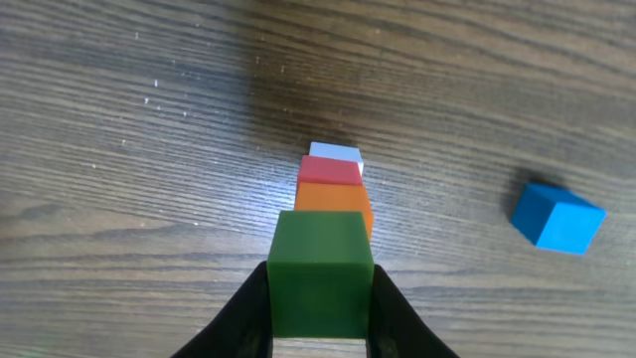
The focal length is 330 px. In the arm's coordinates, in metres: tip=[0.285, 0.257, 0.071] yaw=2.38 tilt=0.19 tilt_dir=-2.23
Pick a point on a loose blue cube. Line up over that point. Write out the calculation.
Loose blue cube: at (556, 216)
Where the gripper would land: (317, 282)
Gap right in the picture ≈ 0.115 m
Gap up in the picture ≈ -0.002 m
Picture right, in the arm's axes = (cos(yaw), sin(yaw)) = (cos(2.38), sin(2.38)) = (-0.724, 0.690)
Picture up, in the arm's axes = (-sin(yaw), cos(yaw)) = (-0.690, -0.724)
Move = gap right · picture right + gap up · picture up = 0.115 · (-0.724, 0.690) + (-0.002) · (-0.690, -0.724) = (-0.082, 0.081) m
Goal = tip + move = (0.285, 0.257) + (-0.082, 0.081) = (0.203, 0.338) m
Distance to move = √((-0.082)² + 0.081²) = 0.115 m
Already lined up (within 0.02 m)? 0.115 ≥ 0.02, so no
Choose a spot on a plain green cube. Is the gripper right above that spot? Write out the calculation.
Plain green cube: at (320, 261)
Where the gripper would land: (317, 282)
Gap right in the picture ≈ 0.001 m
Gap up in the picture ≈ 0.015 m
Picture right, in the arm's axes = (cos(yaw), sin(yaw)) = (cos(2.38), sin(2.38)) = (-0.724, 0.690)
Picture up, in the arm's axes = (-sin(yaw), cos(yaw)) = (-0.690, -0.724)
Move = gap right · picture right + gap up · picture up = 0.001 · (-0.724, 0.690) + 0.015 · (-0.690, -0.724) = (-0.011, -0.010) m
Goal = tip + move = (0.285, 0.257) + (-0.011, -0.010) = (0.274, 0.247) m
Distance to move = √((-0.011)² + (-0.010)²) = 0.015 m
Lined up (within 0.02 m)? 0.015 < 0.02, so yes
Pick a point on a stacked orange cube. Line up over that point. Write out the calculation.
Stacked orange cube: at (334, 197)
Where the gripper would land: (317, 282)
Gap right in the picture ≈ 0.005 m
Gap up in the picture ≈ 0.019 m
Picture right, in the arm's axes = (cos(yaw), sin(yaw)) = (cos(2.38), sin(2.38)) = (-0.724, 0.690)
Picture up, in the arm's axes = (-sin(yaw), cos(yaw)) = (-0.690, -0.724)
Move = gap right · picture right + gap up · picture up = 0.005 · (-0.724, 0.690) + 0.019 · (-0.690, -0.724) = (-0.017, -0.010) m
Goal = tip + move = (0.285, 0.257) + (-0.017, -0.010) = (0.268, 0.247) m
Distance to move = √((-0.017)² + (-0.010)²) = 0.01972 m
Already lined up (within 0.02 m)? 0.01972 < 0.02, so yes
